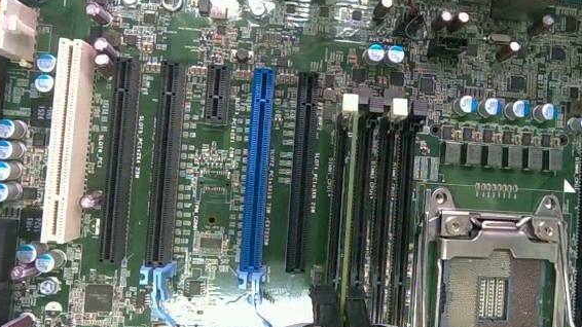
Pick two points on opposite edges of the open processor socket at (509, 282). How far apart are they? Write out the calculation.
Physical span ~ 7.6 cm
Edges: (415, 276), (567, 286)
Span in pixels = sqrt((567 - 415)**2 + (286 - 276)**2) = 152 px
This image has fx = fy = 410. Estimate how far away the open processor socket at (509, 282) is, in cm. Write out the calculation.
Depth = focal length * physical span / span in pixels = 410 * 7.6 / 152 = 20.5 cm
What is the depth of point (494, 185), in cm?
19.8
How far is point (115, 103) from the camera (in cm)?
18.0
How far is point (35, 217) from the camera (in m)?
0.18
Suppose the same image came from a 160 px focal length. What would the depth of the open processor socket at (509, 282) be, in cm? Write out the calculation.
Depth = focal length * physical span / span in pixels = 160 * 7.6 / 152 = 8.0 cm
